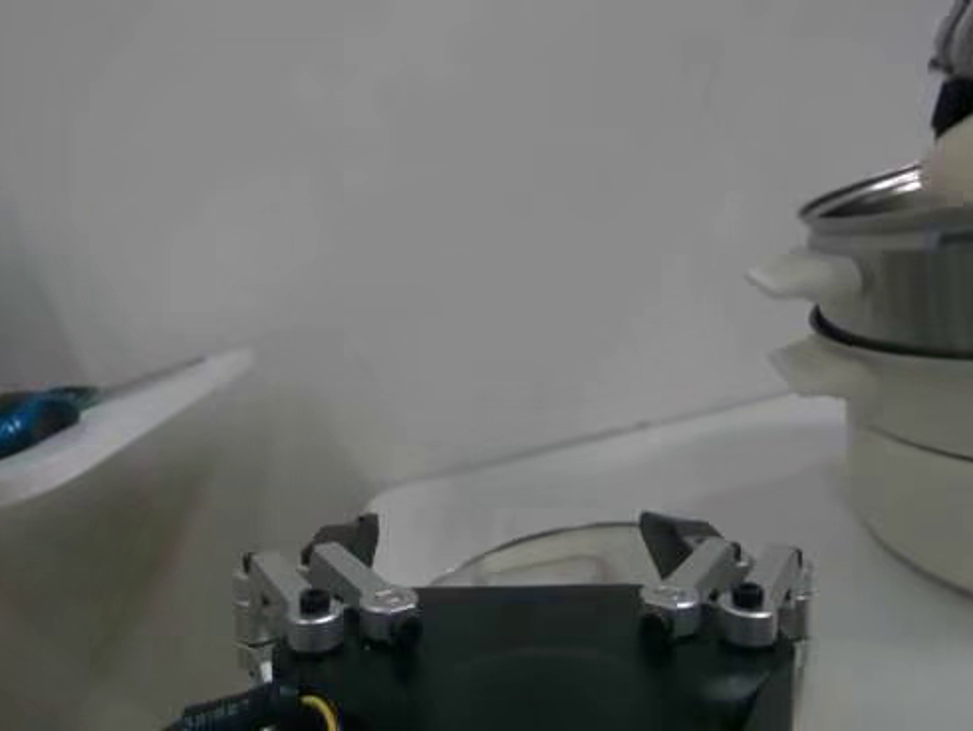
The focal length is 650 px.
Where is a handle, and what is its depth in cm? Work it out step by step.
Position in the image: (809, 275)
Endpoints: (751, 270), (862, 281)
Apparent size = √((862 - 751)² + (281 - 270)²) = 112 px
Actual size ≈ 6.4 cm
Depth = focal length · actual size / apparent size = 650 · 6.4 / 112 = 37.1 cm
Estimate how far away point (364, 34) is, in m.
0.670
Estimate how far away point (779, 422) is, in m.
0.645
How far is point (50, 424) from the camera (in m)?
0.461
